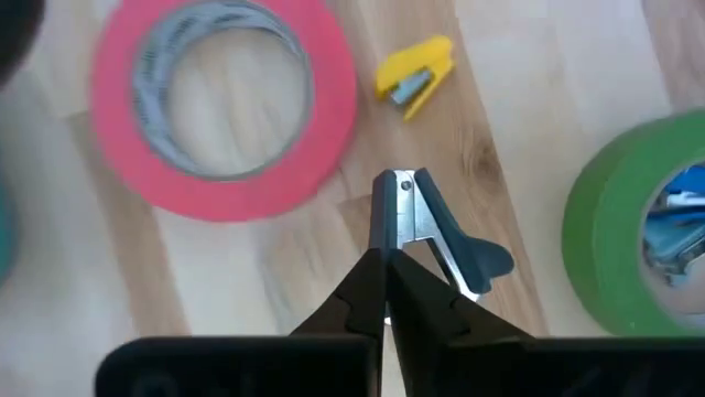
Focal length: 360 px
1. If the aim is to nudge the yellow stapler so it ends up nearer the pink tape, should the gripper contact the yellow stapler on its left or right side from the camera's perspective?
right
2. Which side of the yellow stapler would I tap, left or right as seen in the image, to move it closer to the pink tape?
right
